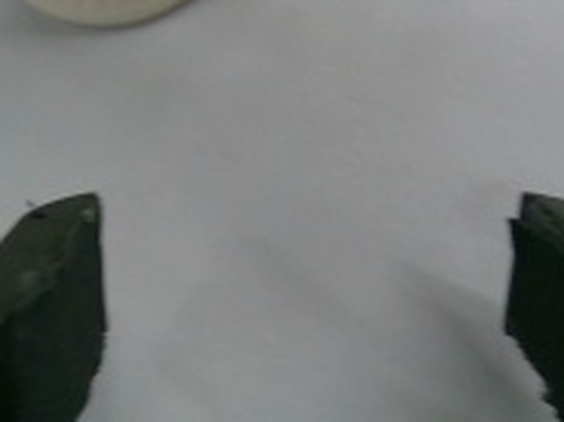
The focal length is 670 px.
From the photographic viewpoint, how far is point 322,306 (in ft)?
0.398

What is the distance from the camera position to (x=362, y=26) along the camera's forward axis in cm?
14.9

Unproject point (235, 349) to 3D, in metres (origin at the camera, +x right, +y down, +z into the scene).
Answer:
(-0.008, 0.024, 0.118)

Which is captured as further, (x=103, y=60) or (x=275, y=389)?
(x=103, y=60)

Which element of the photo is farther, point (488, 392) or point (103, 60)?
point (103, 60)

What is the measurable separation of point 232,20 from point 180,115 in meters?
0.028

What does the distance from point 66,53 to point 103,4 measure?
0.046ft

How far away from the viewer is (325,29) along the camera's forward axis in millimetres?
149

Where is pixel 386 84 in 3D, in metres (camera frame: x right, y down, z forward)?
(0.022, -0.027, 0.142)

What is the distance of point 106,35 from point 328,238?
70mm

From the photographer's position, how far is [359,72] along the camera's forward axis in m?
0.144

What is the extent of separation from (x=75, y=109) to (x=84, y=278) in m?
0.066

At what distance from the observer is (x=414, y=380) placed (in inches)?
4.55

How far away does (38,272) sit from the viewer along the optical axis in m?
0.073

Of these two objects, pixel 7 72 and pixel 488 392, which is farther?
pixel 7 72

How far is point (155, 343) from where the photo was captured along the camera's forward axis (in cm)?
11.8

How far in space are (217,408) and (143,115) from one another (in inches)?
2.45

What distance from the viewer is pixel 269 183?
0.132 metres

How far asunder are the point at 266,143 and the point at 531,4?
0.069 m

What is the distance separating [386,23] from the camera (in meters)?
0.150

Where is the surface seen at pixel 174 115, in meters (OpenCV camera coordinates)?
(-0.023, -0.020, 0.140)
